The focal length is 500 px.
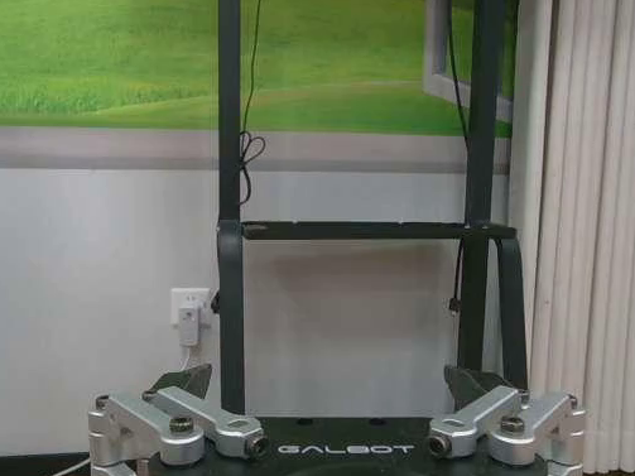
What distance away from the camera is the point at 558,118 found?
3.375 feet

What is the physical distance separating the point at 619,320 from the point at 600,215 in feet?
0.773

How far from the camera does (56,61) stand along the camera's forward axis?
99.6cm

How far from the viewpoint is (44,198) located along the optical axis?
1.015 m

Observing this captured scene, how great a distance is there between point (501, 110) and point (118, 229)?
89.4 cm

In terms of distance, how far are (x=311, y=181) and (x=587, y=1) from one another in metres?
0.657

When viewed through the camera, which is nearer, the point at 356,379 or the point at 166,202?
the point at 166,202

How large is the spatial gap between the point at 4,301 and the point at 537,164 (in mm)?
1155

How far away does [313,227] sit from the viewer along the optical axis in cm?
81.8

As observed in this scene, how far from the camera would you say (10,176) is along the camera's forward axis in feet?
3.286

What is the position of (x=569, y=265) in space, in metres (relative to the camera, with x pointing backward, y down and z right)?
(-1.052, 0.060, 0.533)

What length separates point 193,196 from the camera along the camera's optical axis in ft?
3.487

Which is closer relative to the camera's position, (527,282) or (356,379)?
(527,282)

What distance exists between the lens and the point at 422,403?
119.1 centimetres

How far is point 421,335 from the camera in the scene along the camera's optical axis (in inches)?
46.21

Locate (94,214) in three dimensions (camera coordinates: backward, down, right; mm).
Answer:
(-1034, -50, -473)

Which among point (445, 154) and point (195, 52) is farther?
point (445, 154)

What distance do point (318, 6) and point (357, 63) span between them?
143 mm

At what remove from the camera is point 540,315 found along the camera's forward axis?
1.054m

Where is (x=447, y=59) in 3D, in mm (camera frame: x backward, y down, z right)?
(-1122, -395, 288)

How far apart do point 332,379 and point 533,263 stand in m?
0.515
